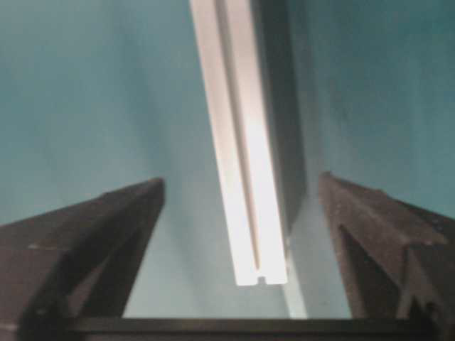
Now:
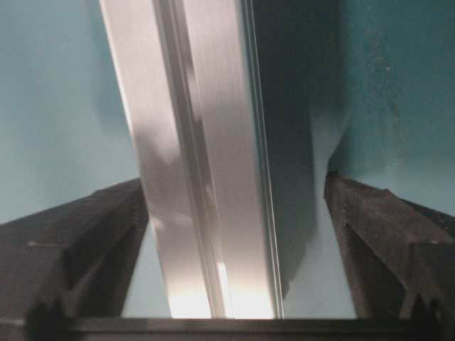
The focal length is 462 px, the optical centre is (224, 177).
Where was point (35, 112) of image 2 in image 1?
[141, 122]
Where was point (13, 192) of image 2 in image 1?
[124, 168]
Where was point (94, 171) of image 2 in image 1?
[170, 155]
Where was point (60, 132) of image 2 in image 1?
[153, 133]
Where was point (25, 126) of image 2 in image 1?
[134, 129]
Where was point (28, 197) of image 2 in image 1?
[132, 170]
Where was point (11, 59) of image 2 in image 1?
[131, 93]
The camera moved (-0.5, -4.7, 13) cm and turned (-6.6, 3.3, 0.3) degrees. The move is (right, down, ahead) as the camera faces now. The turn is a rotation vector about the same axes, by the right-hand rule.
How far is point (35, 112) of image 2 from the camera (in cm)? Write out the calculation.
In image 1: (141, 122)
Lens distortion: small
Without the rotation = (141, 122) rotated by (6.6, -3.3, -0.3) degrees = (111, 67)
Disparity in x = 111 - 35 = 76 px
Pixels from centre = 111 - 224 = -113 px
Depth = (focal length · move right - pixels from centre · move ahead) / disparity = (462 · (-0.5) - (-113) · 13) / 76 = (-231 - (-1469)) / 76 = 1238 / 76 = 16.3 cm
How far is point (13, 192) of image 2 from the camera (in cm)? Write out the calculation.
In image 1: (124, 168)
Lens distortion: small
Without the rotation = (124, 168) rotated by (6.6, -3.3, -0.3) degrees = (95, 114)
Disparity in x = 95 - 13 = 82 px
Pixels from centre = 95 - 224 = -129 px
Depth = (focal length · move right - pixels from centre · move ahead) / disparity = (462 · (-0.5) - (-129) · 13) / 82 = (-231 - (-1677)) / 82 = 1446 / 82 = 17.6 cm
